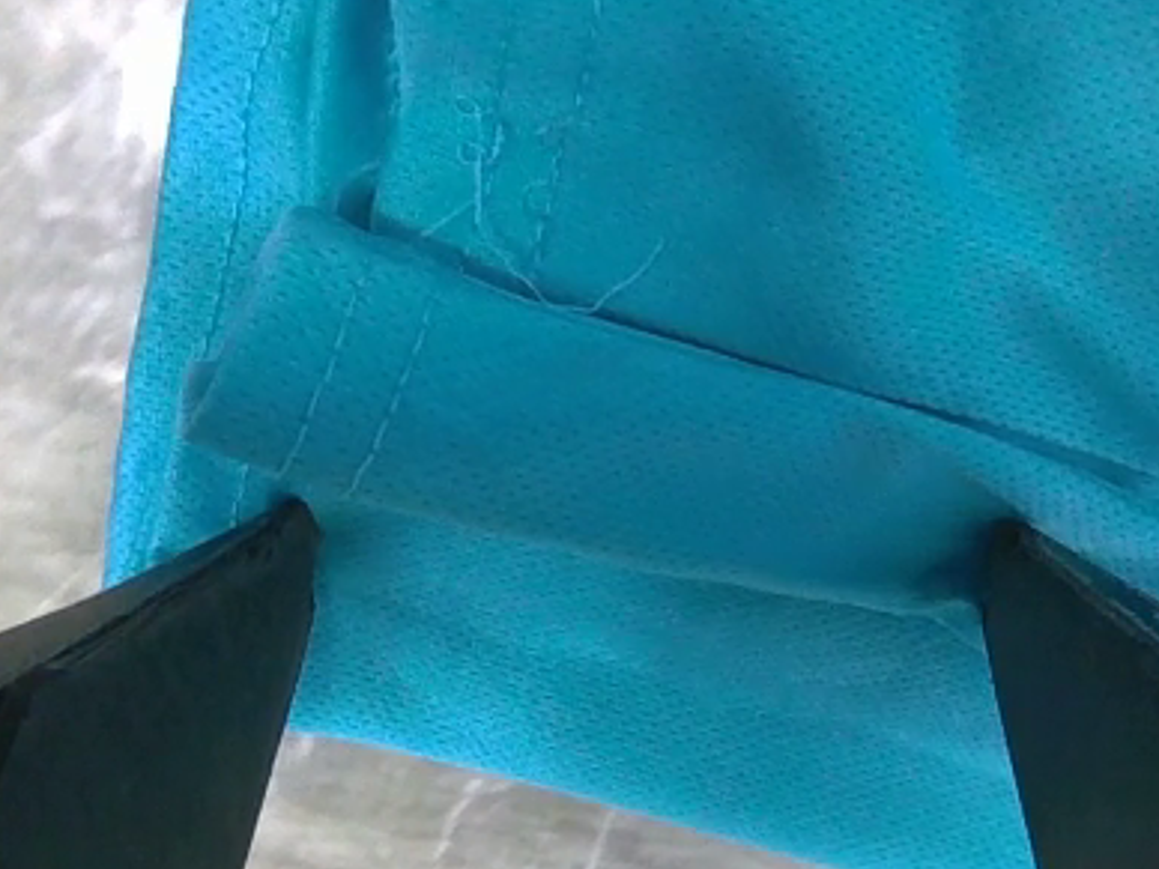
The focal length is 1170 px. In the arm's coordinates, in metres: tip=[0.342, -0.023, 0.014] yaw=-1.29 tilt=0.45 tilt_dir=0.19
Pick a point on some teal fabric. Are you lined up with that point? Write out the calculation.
Teal fabric: pixel (778, 135)
Spot straight below the gripper: (645, 543)
Offset right in the picture ~ 0.015 m
Offset up in the picture ~ 0.051 m
Picture right, in the arm's axes = (cos(yaw), sin(yaw)) = (cos(-1.29), sin(-1.29)) = (0.277, -0.961)
Picture up, in the arm's axes = (-sin(yaw), cos(yaw)) = (0.961, 0.277)
Move = offset right * picture right + offset up * picture up = 0.015 * (0.277, -0.961) + 0.051 * (0.961, 0.277) = (0.053, 0.000) m
New position = tip + move = (0.342, -0.023) + (0.053, 0.000) = (0.395, -0.023) m
Length of the move = sqrt(0.053**2 + 0.000**2) = 0.053 m
Lined up (within 0.02 m)? 0.053 >= 0.02, so no
